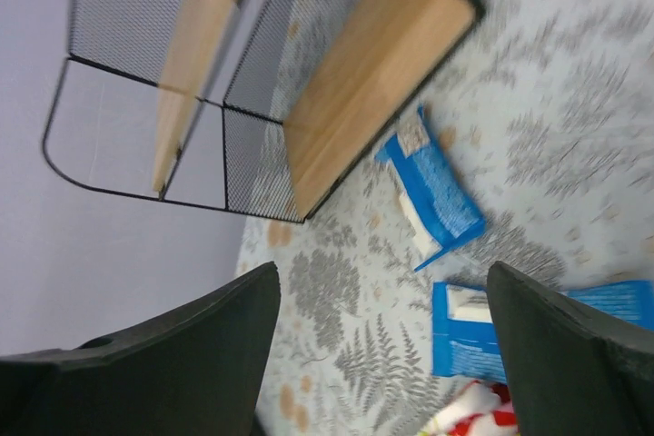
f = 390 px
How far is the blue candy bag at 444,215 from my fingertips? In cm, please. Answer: 13.8 cm
